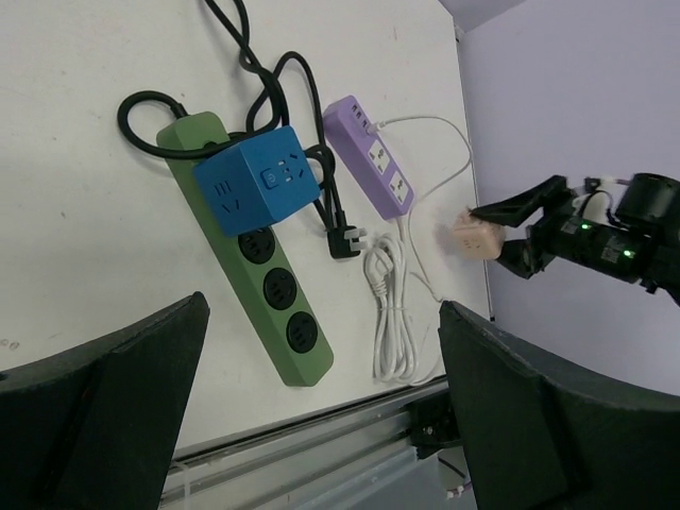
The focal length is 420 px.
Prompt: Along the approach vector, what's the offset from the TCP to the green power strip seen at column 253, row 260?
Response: The green power strip seen at column 253, row 260 is 13.3 centimetres ahead.

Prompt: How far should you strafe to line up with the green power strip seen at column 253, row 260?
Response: 6.5 centimetres left, roughly.

